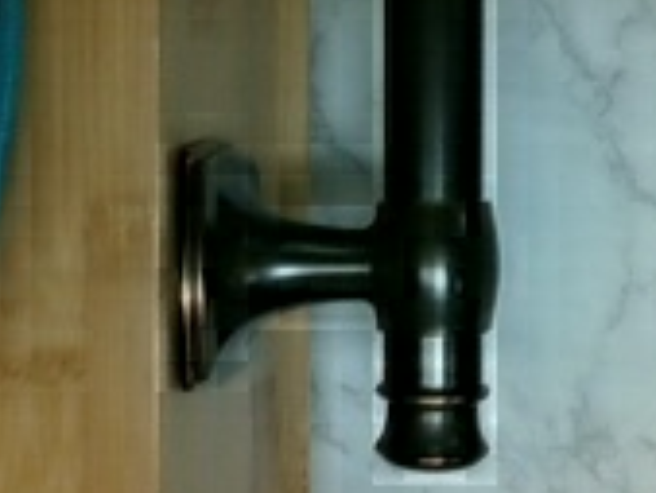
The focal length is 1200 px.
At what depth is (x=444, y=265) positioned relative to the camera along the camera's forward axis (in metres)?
0.244

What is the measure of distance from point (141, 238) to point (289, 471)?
136mm

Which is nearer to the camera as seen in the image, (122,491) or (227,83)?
(122,491)

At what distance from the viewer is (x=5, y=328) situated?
0.726 ft

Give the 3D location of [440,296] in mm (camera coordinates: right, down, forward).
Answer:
(23, 10, 244)

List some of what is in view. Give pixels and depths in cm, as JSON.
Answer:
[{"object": "handle", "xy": [432, 91], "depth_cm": 24.4}]

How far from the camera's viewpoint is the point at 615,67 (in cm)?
32.5

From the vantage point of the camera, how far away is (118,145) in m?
0.214

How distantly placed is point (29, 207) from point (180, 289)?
0.106 ft

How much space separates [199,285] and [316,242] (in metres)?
0.028

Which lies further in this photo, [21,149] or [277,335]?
[277,335]

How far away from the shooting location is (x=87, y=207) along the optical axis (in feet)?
0.709

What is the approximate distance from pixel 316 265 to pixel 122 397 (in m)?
0.052

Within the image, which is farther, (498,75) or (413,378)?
(498,75)

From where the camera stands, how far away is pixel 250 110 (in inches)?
11.39

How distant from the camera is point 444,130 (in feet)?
0.801

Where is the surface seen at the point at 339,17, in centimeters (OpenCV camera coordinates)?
(0.3, -6.6, 34.0)

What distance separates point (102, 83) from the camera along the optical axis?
0.213m
